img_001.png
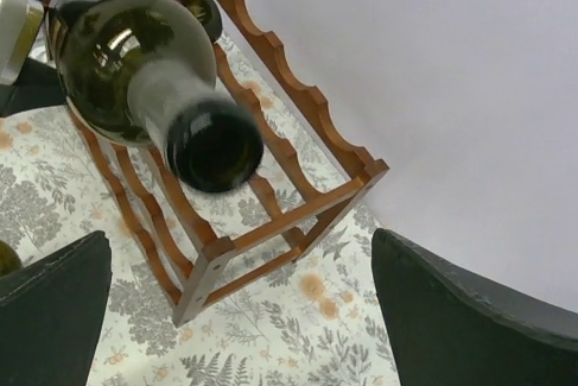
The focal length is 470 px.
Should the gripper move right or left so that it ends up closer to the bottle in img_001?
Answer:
left
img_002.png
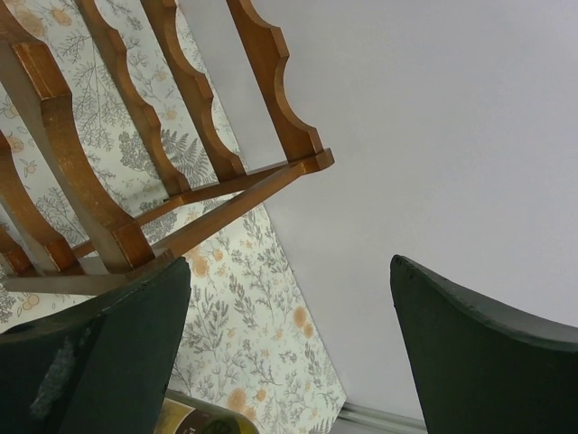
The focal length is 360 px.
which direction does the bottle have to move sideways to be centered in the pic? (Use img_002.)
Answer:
right
